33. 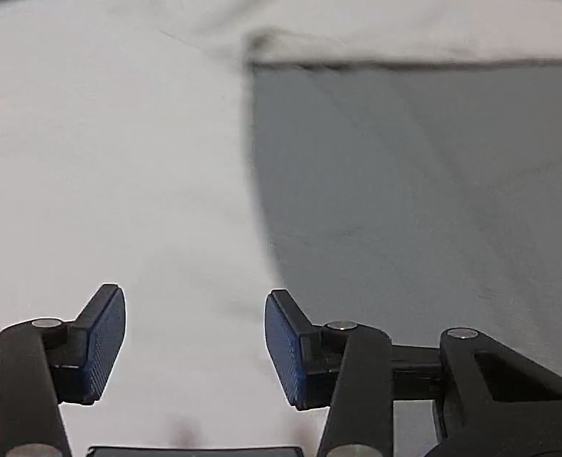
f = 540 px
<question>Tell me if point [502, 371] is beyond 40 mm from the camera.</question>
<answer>Yes.</answer>
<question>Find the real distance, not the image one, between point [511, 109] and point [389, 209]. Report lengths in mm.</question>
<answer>161 mm.</answer>
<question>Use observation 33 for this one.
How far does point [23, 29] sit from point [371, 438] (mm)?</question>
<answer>510 mm.</answer>
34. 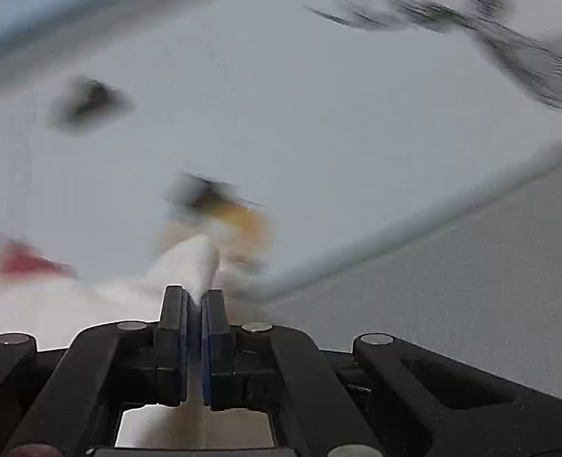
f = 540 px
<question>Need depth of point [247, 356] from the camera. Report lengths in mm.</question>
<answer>100 mm.</answer>
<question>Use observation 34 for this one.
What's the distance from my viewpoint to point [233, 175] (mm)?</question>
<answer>327 mm.</answer>
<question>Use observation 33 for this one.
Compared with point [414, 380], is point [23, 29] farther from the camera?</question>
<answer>Yes.</answer>
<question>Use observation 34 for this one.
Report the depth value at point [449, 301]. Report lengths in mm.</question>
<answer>245 mm.</answer>
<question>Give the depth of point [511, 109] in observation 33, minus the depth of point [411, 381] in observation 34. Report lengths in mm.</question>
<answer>322 mm.</answer>
